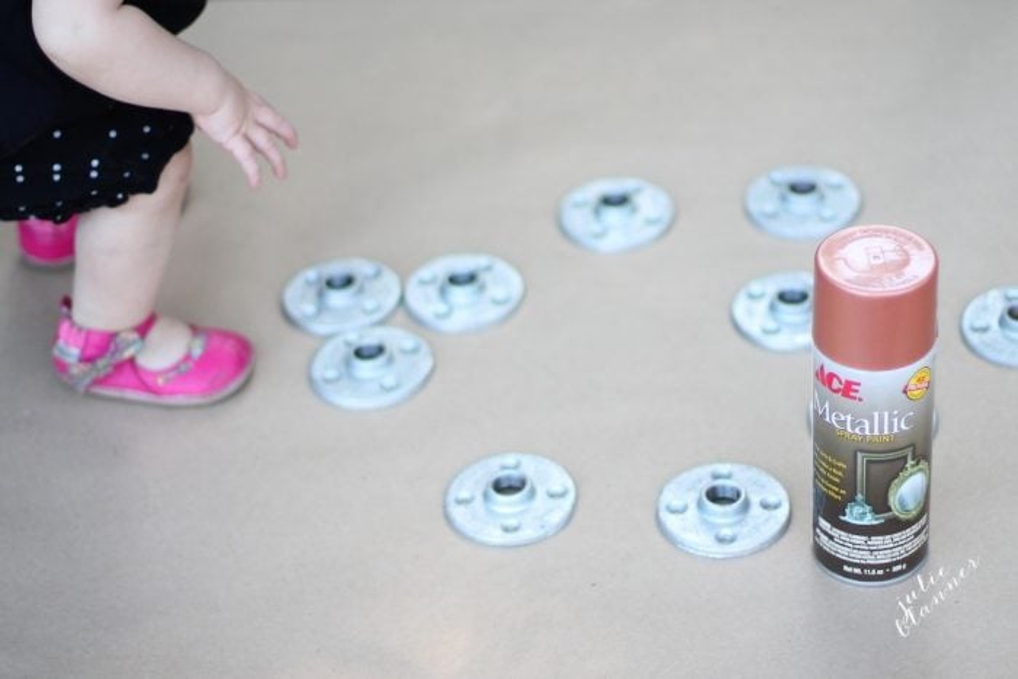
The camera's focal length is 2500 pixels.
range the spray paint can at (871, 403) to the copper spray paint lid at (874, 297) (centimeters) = 7.4
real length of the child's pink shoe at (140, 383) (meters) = 0.136
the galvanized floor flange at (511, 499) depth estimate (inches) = 62.0
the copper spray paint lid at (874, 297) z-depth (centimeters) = 137.7
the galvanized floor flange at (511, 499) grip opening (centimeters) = 8.2
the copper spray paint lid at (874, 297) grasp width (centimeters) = 6.8
